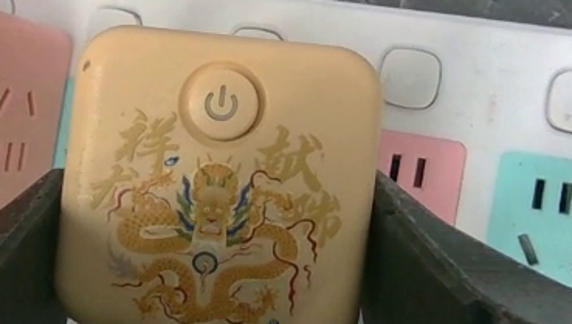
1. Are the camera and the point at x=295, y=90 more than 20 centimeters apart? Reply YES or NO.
NO.
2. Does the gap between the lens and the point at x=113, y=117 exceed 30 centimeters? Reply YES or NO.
NO.
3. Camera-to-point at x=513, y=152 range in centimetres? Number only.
17.5
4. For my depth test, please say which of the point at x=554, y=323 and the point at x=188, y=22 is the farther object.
point at x=188, y=22
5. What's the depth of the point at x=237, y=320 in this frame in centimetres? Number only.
11.6
